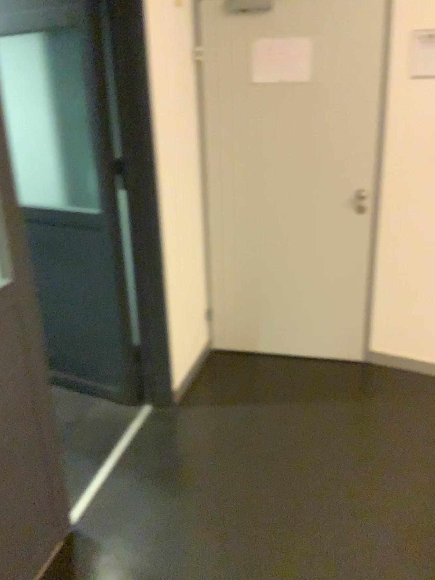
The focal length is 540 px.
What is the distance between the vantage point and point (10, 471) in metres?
1.74

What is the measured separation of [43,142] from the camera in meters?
2.80

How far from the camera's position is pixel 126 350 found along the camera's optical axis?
2.72 metres

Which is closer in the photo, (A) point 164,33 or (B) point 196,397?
(A) point 164,33

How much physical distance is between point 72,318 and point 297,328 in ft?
4.33

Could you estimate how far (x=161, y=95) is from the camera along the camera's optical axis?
269 cm

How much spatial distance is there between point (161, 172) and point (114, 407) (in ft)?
4.08

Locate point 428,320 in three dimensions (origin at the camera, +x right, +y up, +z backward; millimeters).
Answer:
(1154, -168, -2941)

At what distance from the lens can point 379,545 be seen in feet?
6.39

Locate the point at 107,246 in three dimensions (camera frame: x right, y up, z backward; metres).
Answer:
(-0.52, 0.20, -2.53)

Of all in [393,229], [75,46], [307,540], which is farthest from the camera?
[393,229]

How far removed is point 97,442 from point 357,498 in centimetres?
120

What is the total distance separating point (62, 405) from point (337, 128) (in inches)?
81.0

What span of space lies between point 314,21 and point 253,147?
2.25ft

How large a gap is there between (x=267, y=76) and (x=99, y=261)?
1293mm

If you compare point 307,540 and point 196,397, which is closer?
point 307,540

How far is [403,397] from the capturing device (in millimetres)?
2816

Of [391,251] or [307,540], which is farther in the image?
[391,251]

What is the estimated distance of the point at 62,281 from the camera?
273 centimetres

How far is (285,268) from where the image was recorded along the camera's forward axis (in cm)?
313

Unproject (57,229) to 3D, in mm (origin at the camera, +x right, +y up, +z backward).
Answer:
(-784, 298, -2630)

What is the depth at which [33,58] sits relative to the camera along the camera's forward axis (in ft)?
8.03

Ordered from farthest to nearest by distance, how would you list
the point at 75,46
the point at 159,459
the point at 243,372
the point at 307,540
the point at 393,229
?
the point at 243,372, the point at 393,229, the point at 159,459, the point at 75,46, the point at 307,540
